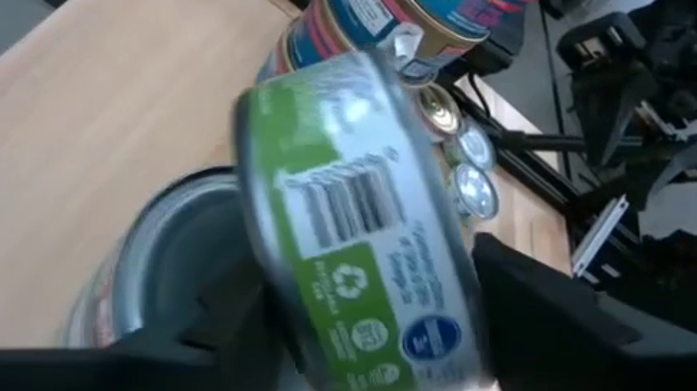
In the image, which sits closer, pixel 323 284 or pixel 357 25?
pixel 323 284

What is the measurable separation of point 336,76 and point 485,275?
49 millimetres

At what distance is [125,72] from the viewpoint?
0.790 feet

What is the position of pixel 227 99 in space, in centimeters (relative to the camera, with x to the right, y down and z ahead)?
(-7.3, -5.8, 27.7)

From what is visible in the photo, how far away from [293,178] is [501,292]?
0.142ft

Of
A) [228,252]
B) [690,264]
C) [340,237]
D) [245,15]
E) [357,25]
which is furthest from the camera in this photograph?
[690,264]

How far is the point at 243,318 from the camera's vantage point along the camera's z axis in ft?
0.222

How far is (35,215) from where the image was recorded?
0.610ft

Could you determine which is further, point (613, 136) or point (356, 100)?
point (613, 136)

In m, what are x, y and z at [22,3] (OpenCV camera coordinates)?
(-0.913, -0.537, 1.238)

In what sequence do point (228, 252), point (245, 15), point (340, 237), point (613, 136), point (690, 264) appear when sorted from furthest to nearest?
point (690, 264), point (613, 136), point (245, 15), point (228, 252), point (340, 237)

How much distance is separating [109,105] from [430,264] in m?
0.206

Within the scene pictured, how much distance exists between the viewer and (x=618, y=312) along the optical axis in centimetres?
6.9

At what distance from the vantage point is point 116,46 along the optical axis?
0.800 ft

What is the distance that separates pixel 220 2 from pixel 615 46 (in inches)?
11.80

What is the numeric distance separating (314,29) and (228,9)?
8.8cm

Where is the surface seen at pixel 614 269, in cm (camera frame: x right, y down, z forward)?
(51.0, 14.3, 90.8)

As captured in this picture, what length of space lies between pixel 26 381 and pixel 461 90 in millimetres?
744

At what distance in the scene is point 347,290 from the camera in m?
0.082

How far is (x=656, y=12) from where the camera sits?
1.332 ft

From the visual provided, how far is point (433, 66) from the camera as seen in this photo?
25.0cm

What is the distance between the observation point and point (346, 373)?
0.282 feet

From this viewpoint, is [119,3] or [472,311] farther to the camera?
[119,3]
